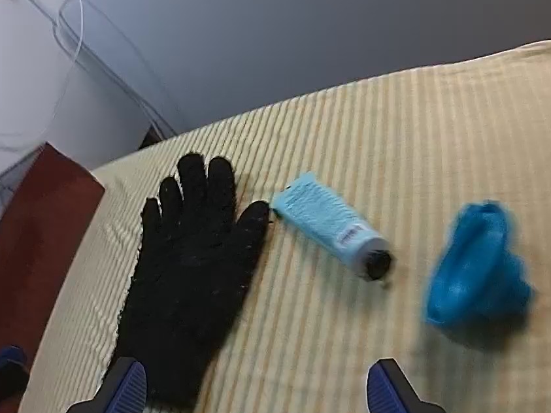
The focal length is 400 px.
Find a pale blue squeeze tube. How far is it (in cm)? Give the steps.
Location: (309, 204)
Opposite edges: (321, 245), (351, 208)
Size in pixels = √((351 − 321)² + (245 − 208)²) = 48 px
Physical size ≈ 2.8 cm
Distance from the camera = focal length × physical size / size in pixels = 400 × 2.8 / 48 = 23.3 cm
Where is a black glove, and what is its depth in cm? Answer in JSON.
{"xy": [196, 263], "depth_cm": 27.5}
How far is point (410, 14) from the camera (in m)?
0.458
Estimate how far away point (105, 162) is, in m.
0.697
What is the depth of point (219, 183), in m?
0.300
